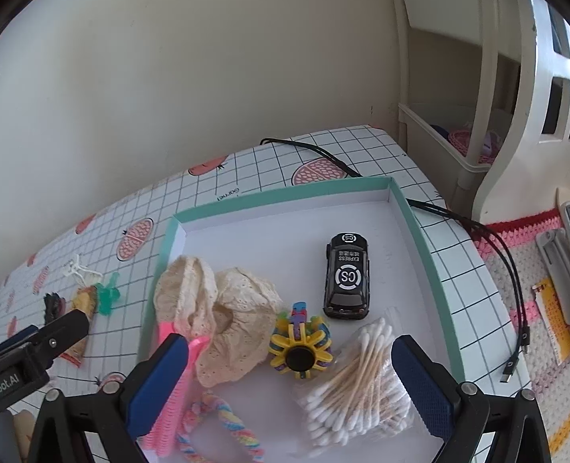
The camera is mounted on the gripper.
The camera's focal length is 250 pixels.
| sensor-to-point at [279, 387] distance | 14.7 centimetres |
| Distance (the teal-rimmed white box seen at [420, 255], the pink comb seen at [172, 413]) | 22.0 centimetres |
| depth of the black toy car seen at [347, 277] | 16.6 centimetres |
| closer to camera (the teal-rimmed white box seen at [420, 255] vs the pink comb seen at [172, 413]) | The pink comb |
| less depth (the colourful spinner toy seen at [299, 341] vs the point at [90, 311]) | The colourful spinner toy seen at [299, 341] |
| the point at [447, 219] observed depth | 21.0 centimetres |
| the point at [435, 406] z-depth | 5.4 centimetres |
